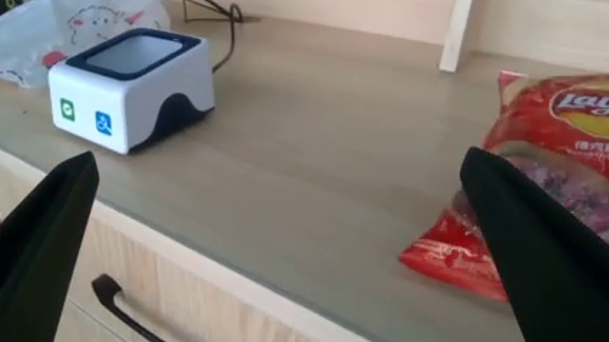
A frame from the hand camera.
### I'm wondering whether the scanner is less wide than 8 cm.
No.

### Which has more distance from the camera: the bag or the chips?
The bag.

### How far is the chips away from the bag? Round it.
47 cm.

